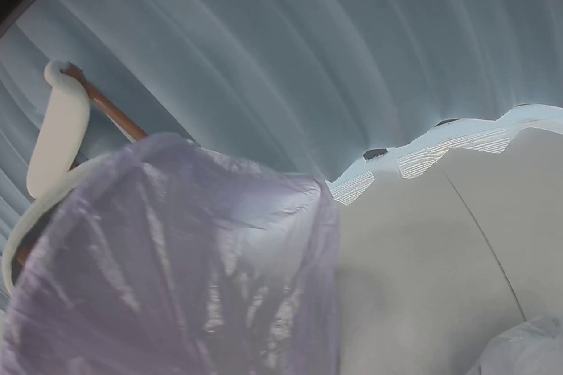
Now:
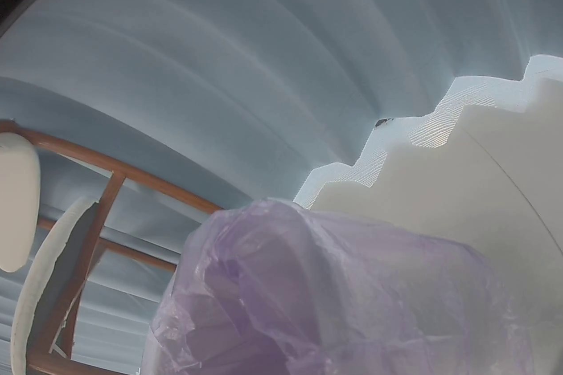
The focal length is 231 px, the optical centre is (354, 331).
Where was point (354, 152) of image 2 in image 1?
[336, 170]
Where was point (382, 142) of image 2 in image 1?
[372, 170]
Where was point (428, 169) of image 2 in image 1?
[394, 190]
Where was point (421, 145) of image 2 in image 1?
[397, 173]
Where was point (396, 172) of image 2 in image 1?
[369, 192]
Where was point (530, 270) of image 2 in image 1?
[456, 267]
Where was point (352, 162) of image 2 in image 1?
[332, 179]
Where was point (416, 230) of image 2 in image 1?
[364, 235]
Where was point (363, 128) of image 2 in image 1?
[350, 152]
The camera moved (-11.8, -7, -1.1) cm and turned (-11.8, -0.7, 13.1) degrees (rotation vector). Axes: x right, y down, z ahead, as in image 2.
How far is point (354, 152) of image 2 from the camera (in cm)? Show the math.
In image 1: (336, 170)
Lens distortion: too large to triangulate
Depth ~ 37.9 cm
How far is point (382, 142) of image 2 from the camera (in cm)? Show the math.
In image 1: (372, 170)
Lens distortion: too large to triangulate
Depth ~ 41.0 cm
